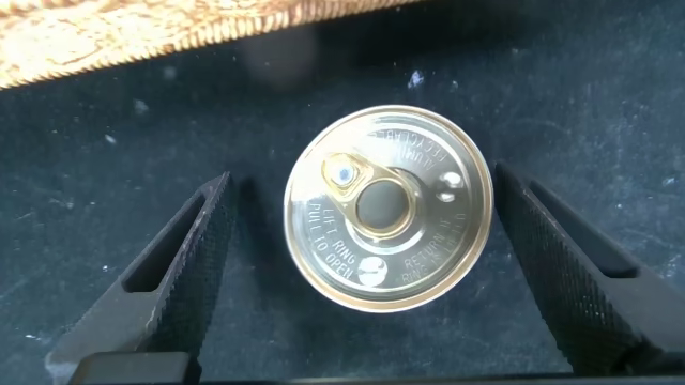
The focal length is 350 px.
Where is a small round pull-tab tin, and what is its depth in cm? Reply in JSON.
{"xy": [387, 209], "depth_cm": 10.0}
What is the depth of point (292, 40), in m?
0.126
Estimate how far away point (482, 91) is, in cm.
13.7
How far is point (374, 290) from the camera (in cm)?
10.7
